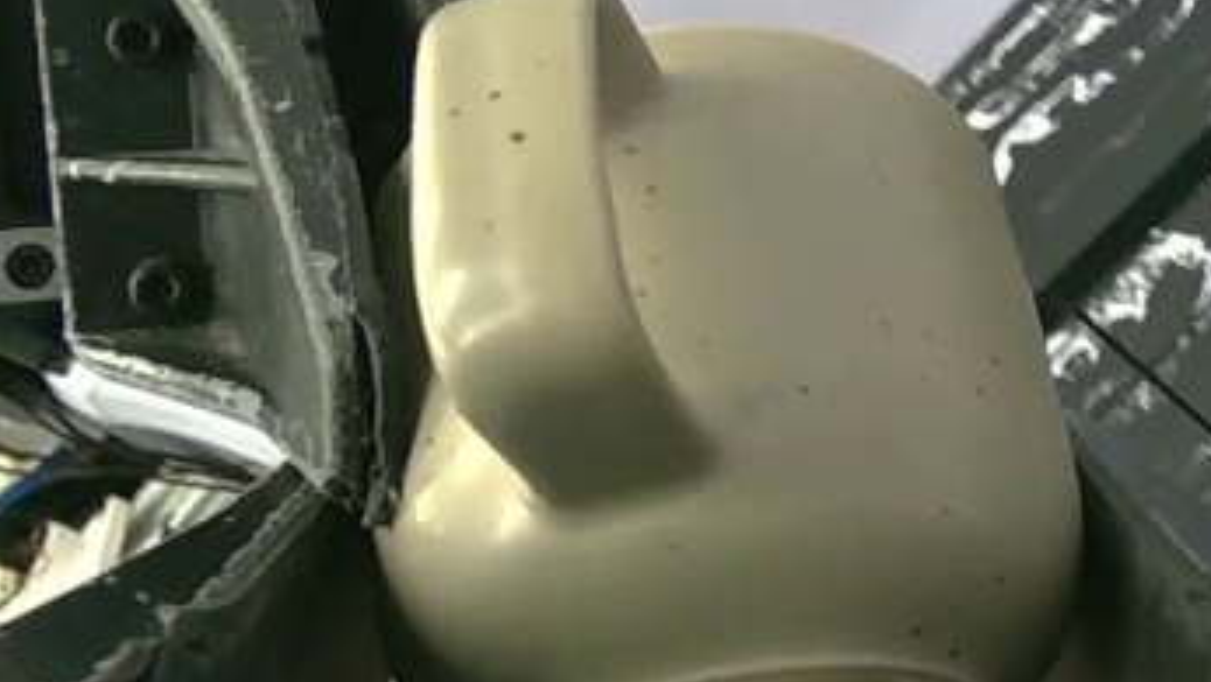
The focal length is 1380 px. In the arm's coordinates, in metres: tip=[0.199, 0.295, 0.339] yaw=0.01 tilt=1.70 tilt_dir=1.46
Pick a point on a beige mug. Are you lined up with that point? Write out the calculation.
Beige mug: at (729, 547)
Where the gripper would land if it went straight down: (722, 434)
Error right in the image ≈ 0.024 m
Error up in the image ≈ -0.042 m
Image right, in the arm's axes = (cos(yaw), sin(yaw)) = (cos(0.01), sin(0.01)) = (1.000, 0.010)
Image up, in the arm's axes = (-sin(yaw), cos(yaw)) = (-0.010, 1.000)
Move = error right × image right + error up × image up = 0.024 × (1.000, 0.010) + (-0.042) × (-0.010, 1.000) = (0.024, -0.042) m
Target = tip + move = (0.199, 0.295) + (0.024, -0.042) = (0.223, 0.253) m
Distance to move = √(0.024² + (-0.042)²) = 0.048 m
Lined up (within 0.02 m)? 0.048 ≥ 0.02, so no
